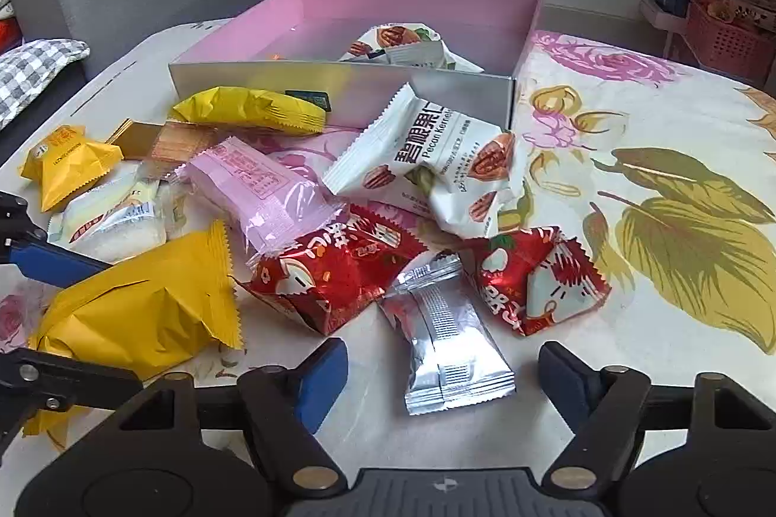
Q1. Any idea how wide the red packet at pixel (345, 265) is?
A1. 3.5 centimetres

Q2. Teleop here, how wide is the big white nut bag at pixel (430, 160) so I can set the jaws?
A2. 5.1 centimetres

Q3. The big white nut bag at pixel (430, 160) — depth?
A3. 18.1 centimetres

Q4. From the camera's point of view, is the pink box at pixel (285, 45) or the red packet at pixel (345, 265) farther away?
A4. the pink box

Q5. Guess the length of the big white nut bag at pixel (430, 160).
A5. 7.5 centimetres

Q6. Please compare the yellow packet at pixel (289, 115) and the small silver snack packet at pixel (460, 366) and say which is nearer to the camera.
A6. the small silver snack packet

